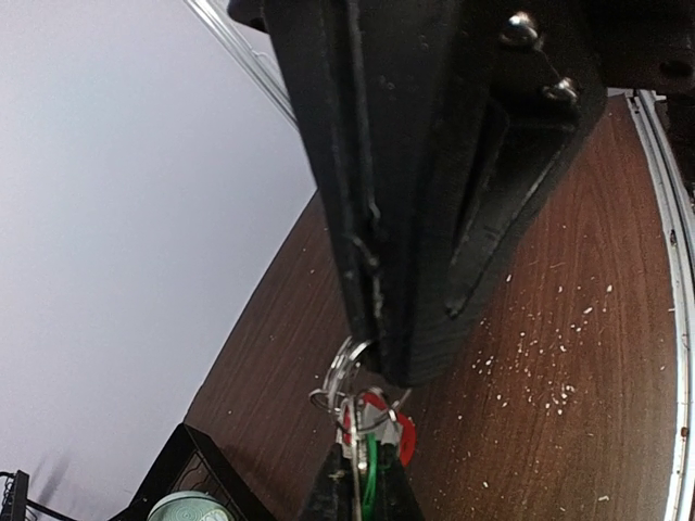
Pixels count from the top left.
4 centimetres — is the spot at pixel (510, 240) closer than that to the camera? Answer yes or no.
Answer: No.
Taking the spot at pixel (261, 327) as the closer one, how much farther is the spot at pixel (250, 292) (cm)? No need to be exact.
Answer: Close to 10 centimetres.
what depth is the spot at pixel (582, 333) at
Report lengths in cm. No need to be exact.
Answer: 30 centimetres, roughly.
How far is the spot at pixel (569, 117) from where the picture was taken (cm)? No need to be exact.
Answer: About 6 centimetres from the camera.
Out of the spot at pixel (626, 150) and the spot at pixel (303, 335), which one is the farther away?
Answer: The spot at pixel (303, 335) is the more distant one.
